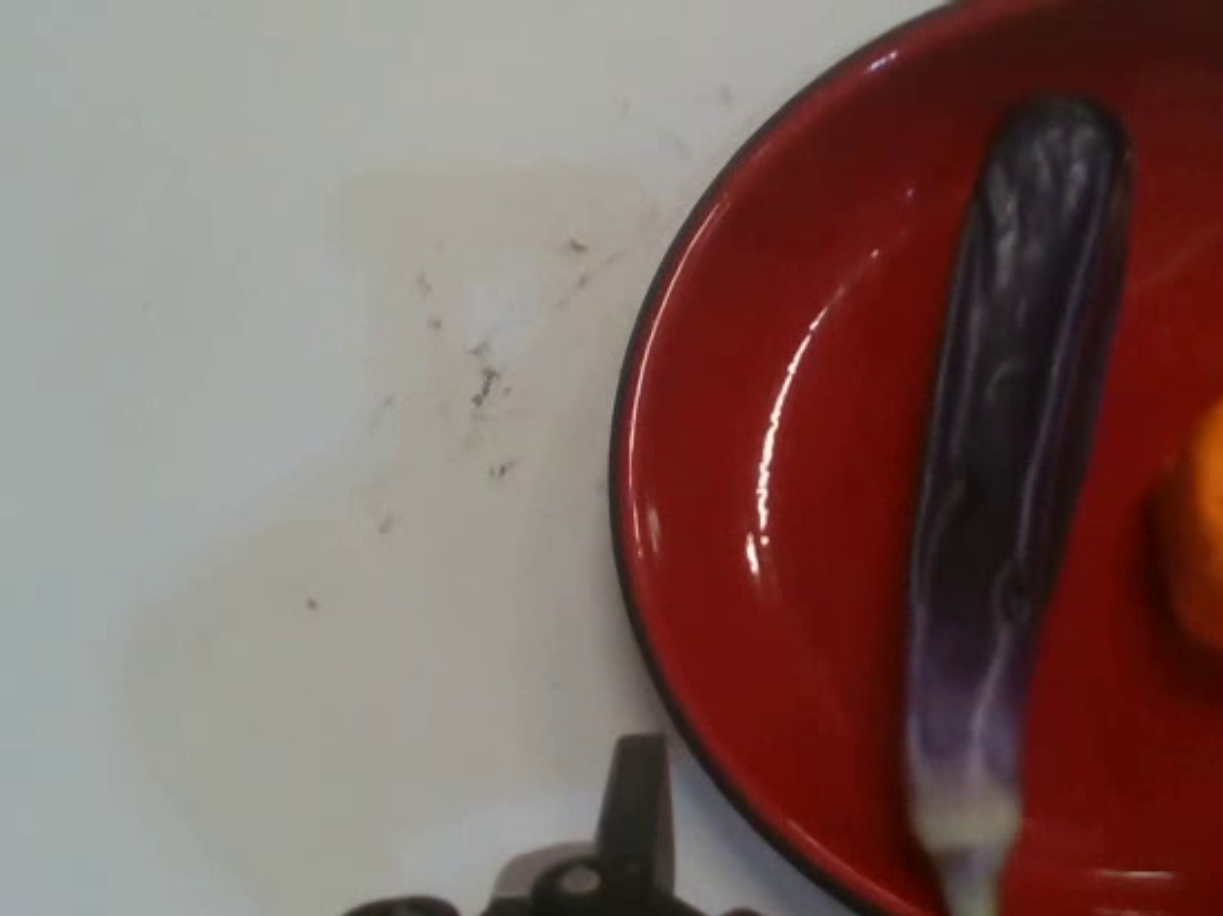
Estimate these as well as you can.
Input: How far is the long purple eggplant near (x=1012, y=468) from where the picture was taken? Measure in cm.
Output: 30.3 centimeters
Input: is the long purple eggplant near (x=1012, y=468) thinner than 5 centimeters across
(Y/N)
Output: Y
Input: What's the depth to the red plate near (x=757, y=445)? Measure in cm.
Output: 35.1 centimeters
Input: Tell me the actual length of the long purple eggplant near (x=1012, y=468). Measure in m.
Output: 0.182 meters
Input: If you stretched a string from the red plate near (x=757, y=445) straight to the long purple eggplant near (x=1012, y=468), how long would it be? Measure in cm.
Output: 7.4 centimeters
